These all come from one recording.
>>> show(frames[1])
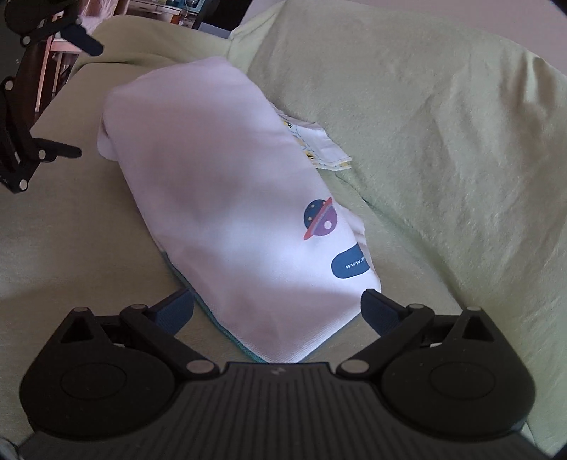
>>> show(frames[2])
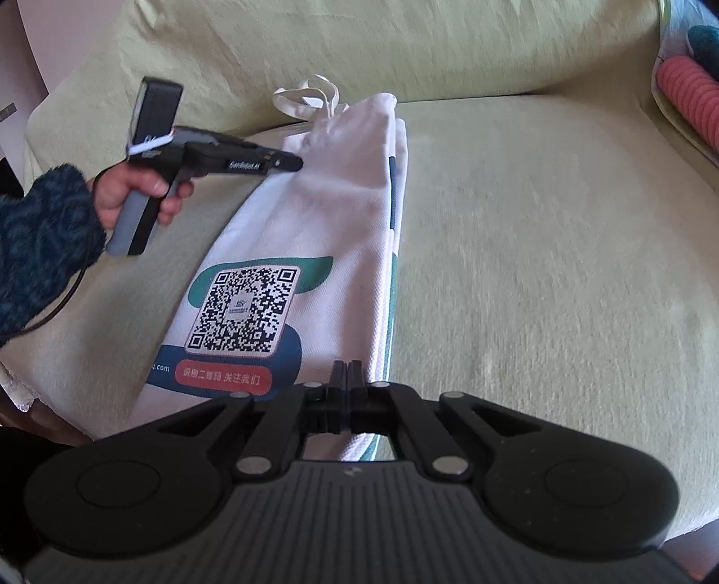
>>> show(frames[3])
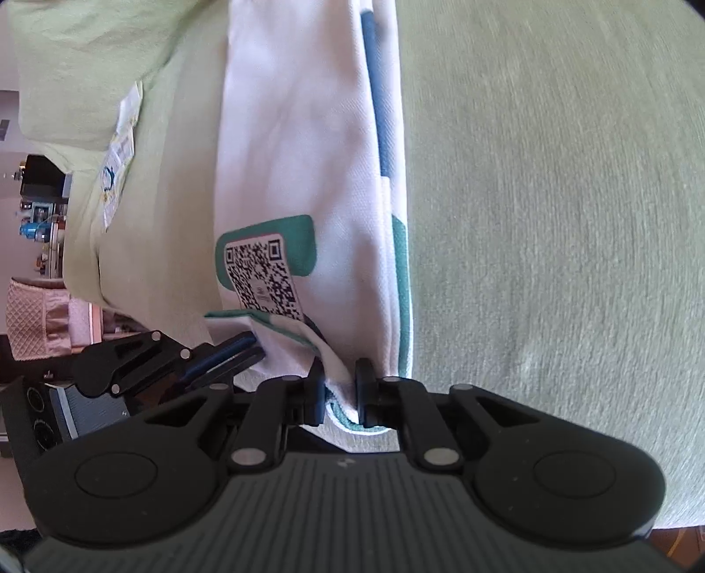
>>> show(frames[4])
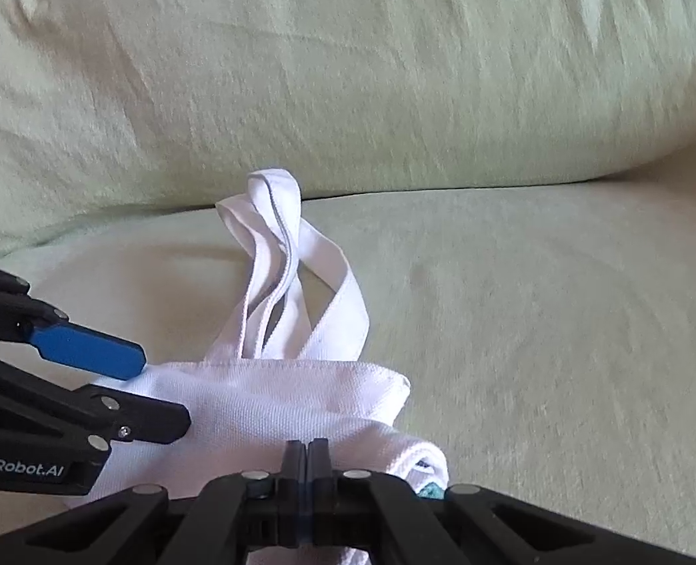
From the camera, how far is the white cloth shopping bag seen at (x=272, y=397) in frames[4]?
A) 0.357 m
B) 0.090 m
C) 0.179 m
C
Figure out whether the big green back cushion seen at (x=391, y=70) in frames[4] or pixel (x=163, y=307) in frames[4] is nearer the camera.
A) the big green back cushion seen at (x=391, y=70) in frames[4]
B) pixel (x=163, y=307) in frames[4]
B
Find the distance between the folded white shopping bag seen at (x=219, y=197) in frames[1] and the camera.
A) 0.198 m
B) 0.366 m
A
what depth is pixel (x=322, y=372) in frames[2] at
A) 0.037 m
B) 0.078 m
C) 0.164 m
C
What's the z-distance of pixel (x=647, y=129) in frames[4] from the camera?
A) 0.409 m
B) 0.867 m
A
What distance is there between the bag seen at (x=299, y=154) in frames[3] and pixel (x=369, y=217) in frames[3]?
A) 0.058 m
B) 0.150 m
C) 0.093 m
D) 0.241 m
A
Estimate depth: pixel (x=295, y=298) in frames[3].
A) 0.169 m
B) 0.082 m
A
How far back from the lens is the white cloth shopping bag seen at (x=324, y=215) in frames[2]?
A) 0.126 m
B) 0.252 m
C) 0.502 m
B
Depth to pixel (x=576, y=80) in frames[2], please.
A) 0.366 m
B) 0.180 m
A
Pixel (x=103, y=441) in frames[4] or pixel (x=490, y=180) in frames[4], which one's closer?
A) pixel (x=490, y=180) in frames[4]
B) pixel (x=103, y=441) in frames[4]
B
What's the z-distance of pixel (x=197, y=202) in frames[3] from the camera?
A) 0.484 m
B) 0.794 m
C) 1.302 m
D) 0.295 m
D
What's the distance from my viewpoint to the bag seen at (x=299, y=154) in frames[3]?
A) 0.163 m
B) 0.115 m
A
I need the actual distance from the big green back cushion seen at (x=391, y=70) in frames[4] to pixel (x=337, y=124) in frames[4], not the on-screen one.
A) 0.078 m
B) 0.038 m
A
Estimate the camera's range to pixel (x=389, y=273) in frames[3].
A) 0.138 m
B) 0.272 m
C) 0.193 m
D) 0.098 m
A
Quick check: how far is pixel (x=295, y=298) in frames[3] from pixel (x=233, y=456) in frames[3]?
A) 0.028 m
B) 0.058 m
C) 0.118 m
C
